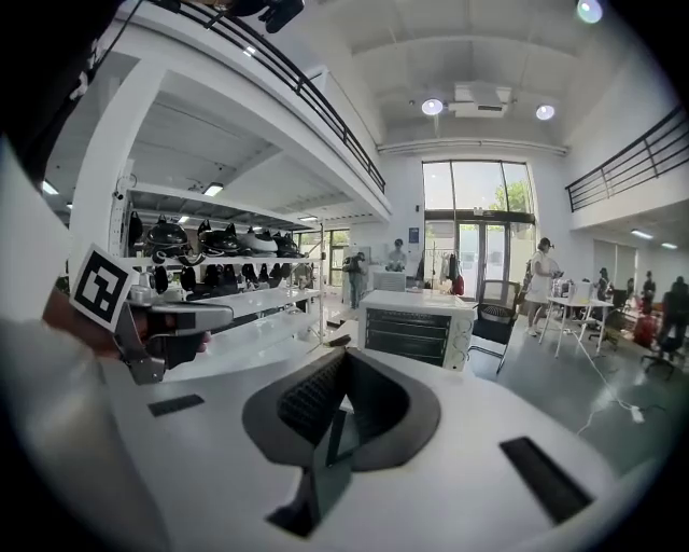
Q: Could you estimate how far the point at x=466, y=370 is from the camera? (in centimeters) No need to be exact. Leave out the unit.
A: 51
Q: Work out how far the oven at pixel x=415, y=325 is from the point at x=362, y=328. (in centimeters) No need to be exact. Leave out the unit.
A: 21
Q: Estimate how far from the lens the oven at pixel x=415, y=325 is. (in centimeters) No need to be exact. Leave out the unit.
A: 58
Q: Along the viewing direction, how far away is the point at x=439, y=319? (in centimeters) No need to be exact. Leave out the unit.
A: 54
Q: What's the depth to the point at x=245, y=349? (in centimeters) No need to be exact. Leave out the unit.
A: 131
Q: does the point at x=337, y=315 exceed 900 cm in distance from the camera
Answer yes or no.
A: No.
